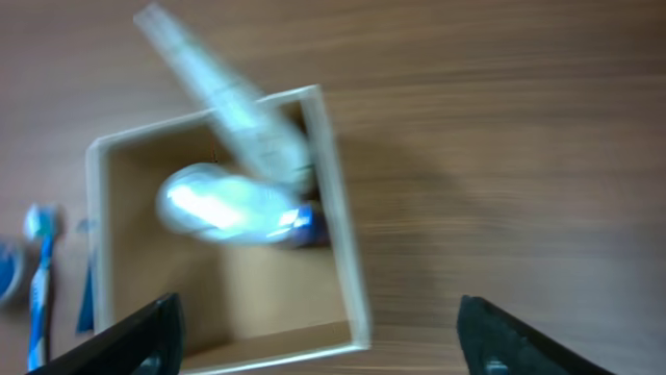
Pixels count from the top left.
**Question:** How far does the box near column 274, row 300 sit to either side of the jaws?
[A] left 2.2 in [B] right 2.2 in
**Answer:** [A] left 2.2 in

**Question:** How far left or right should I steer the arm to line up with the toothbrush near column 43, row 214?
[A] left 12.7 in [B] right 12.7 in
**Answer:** [A] left 12.7 in

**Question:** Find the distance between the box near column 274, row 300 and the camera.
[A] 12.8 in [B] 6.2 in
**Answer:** [A] 12.8 in

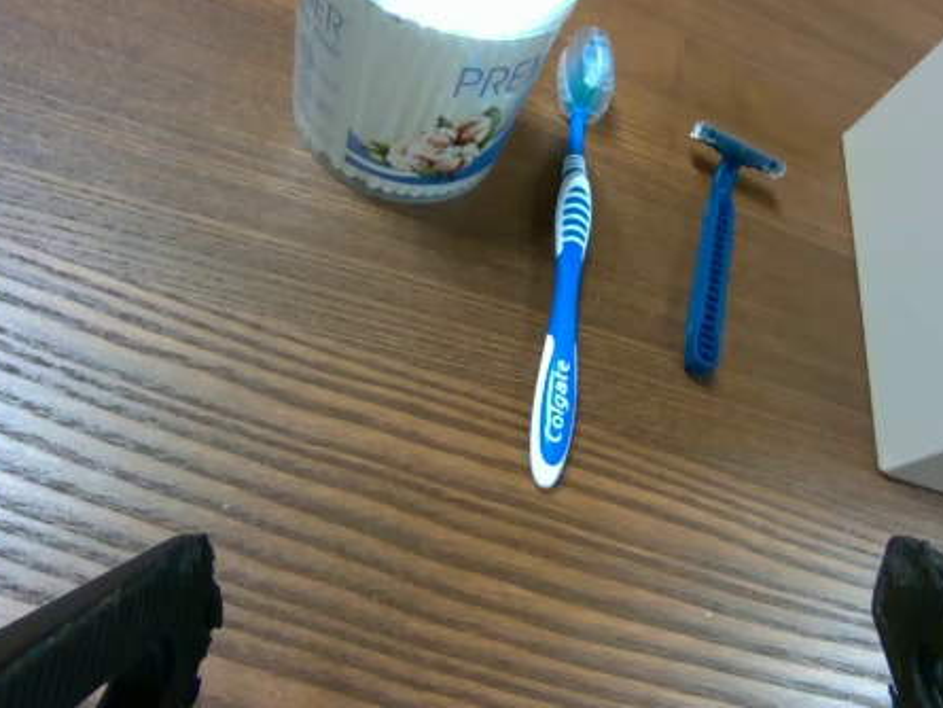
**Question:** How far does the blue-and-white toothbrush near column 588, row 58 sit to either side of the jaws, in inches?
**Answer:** right 0.6 in

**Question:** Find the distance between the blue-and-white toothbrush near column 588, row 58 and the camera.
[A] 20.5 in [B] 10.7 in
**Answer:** [B] 10.7 in

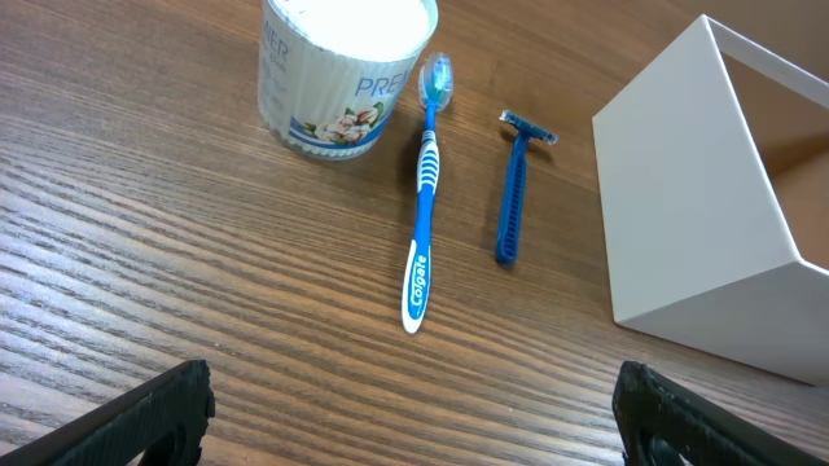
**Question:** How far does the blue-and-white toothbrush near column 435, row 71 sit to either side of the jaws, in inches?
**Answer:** right 0.5 in

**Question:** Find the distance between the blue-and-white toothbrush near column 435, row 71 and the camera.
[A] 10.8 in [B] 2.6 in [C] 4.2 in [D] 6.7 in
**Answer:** [A] 10.8 in

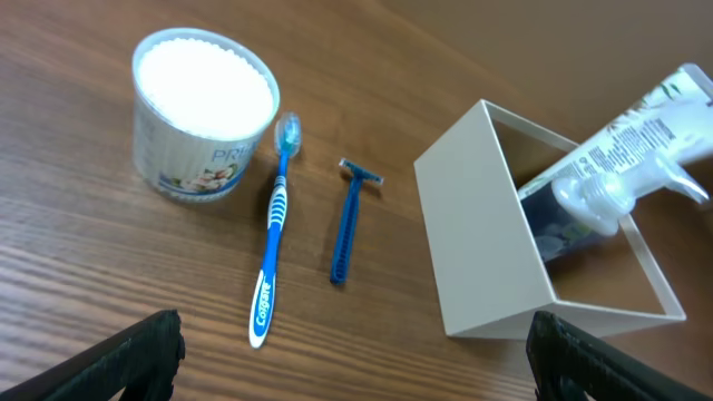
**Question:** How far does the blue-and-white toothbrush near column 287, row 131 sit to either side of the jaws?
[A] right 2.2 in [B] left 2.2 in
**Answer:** [B] left 2.2 in

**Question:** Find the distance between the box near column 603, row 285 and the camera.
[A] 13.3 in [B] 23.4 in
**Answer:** [A] 13.3 in

